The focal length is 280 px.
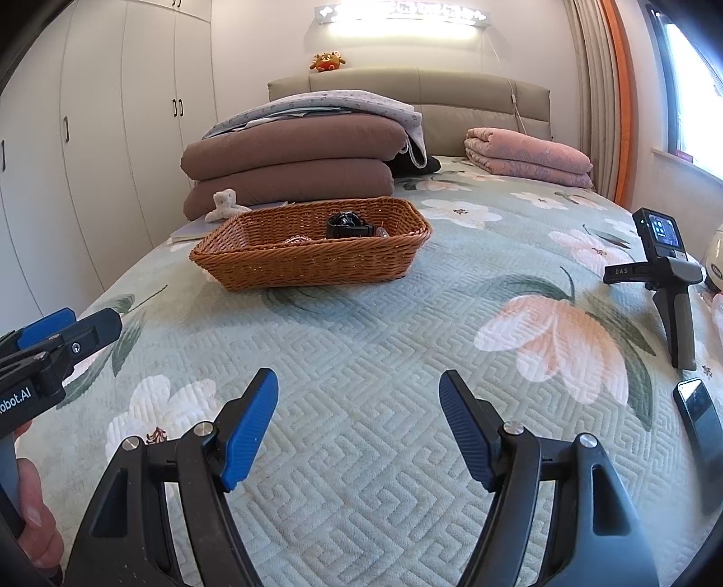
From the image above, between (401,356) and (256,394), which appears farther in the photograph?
(401,356)

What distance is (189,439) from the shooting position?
6.4 centimetres

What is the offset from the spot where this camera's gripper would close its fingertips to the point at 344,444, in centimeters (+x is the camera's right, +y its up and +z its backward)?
(-1.2, -5.9, -3.7)

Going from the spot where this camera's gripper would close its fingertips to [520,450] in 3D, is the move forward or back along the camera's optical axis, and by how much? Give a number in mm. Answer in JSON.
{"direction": "back", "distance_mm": 69}

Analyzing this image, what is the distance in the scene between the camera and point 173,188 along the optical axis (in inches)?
51.05

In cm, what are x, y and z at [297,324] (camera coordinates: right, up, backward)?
(-6.3, -2.4, -27.0)

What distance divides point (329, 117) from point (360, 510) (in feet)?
2.563

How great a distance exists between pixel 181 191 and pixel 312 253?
1652 mm

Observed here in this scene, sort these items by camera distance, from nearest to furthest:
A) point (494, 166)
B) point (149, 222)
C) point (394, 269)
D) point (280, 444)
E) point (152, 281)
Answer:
point (280, 444), point (394, 269), point (152, 281), point (494, 166), point (149, 222)

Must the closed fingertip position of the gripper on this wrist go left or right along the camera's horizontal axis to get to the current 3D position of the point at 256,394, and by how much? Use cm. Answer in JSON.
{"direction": "left", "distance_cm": 4.0}

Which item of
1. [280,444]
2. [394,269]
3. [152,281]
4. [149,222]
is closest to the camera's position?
[280,444]

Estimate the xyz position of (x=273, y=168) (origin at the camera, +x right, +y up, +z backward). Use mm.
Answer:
(-226, 343, -641)

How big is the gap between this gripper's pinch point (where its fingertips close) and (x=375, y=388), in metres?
0.081

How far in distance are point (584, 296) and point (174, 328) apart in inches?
20.39

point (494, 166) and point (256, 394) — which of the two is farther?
point (494, 166)

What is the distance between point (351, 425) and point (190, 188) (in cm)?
187.2

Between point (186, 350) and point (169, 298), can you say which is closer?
point (186, 350)

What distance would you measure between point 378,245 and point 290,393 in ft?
0.537

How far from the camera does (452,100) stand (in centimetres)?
132.5

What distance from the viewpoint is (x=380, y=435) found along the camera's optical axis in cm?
16.9

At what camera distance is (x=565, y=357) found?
204mm

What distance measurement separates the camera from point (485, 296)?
291 millimetres

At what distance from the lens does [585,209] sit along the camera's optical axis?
0.657 meters

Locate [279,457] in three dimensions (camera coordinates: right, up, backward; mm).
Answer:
(-55, -105, -159)

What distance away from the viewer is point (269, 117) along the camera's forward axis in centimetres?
63.5

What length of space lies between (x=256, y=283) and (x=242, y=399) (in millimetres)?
252

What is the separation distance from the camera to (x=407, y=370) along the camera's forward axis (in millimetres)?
217
